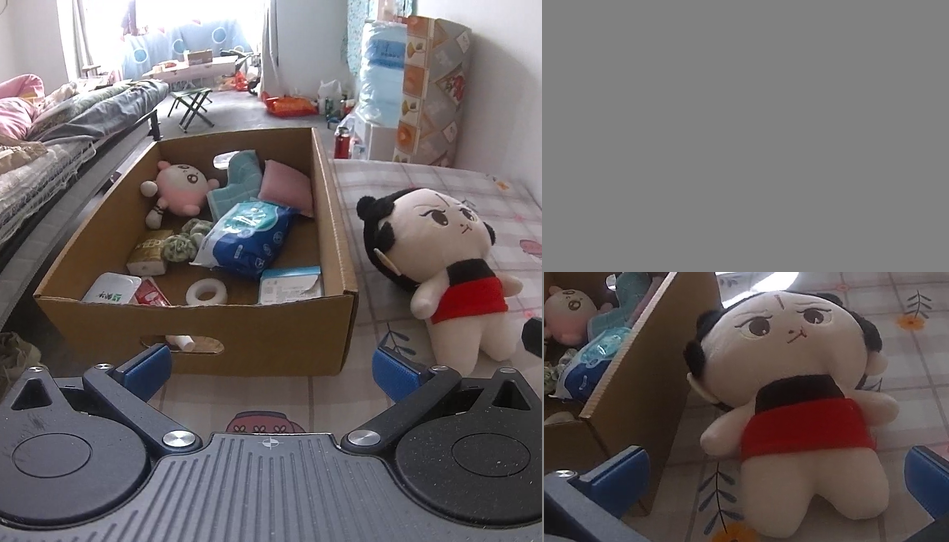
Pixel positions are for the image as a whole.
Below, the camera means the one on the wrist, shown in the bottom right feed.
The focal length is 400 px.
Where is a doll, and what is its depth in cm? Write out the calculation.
Pixel: (800, 396)
Edges: (704, 431), (876, 391)
Span in the image = √((876 − 704)² + (431 − 391)²) = 177 px
Physical span ≈ 11.5 cm
Distance = focal length × physical span / span in the image = 400 × 11.5 / 177 = 26.0 cm
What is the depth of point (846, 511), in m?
0.228
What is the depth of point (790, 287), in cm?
51.7
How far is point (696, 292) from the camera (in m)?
0.448
